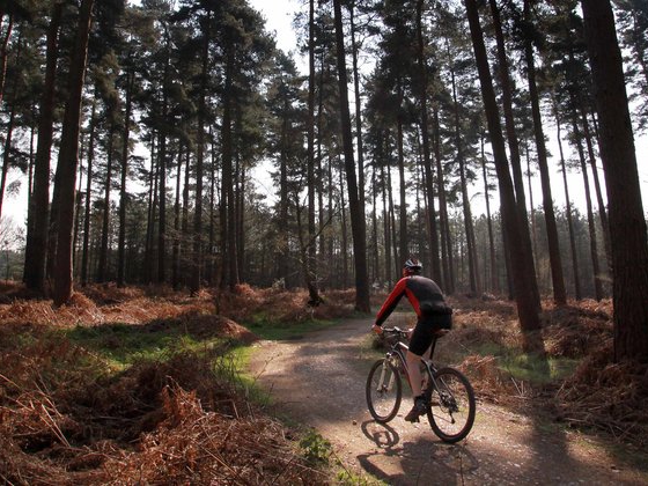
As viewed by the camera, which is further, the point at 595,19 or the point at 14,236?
the point at 14,236

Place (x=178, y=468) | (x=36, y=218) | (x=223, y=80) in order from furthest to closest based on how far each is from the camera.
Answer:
(x=223, y=80)
(x=36, y=218)
(x=178, y=468)

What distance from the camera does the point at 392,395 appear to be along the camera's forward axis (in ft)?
20.1

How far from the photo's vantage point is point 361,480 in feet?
12.5

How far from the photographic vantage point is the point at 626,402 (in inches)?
214

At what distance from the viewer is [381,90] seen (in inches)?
802

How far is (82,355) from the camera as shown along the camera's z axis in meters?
6.48

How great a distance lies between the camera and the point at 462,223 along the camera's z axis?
65.2 metres

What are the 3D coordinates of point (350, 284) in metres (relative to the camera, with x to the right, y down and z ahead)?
(3.28, 4.81, 53.56)

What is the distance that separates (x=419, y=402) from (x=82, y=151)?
29.8 m

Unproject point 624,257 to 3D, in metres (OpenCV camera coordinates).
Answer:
(4.41, 0.21, 6.40)

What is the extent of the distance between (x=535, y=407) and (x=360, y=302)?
12.2 m

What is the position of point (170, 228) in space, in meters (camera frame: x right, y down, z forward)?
(-5.29, -0.50, 16.58)

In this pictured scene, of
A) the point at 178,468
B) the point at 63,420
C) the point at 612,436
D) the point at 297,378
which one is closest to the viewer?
the point at 178,468

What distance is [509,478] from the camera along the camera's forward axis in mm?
3915

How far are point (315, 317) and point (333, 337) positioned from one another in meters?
3.93

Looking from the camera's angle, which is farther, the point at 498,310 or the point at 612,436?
the point at 498,310

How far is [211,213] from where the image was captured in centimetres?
2422

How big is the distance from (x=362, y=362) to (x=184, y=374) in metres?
4.57

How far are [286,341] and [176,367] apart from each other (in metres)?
6.70

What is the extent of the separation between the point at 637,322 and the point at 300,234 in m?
13.6

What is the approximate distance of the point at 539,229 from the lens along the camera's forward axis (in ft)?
195

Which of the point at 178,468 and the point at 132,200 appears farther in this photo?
the point at 132,200
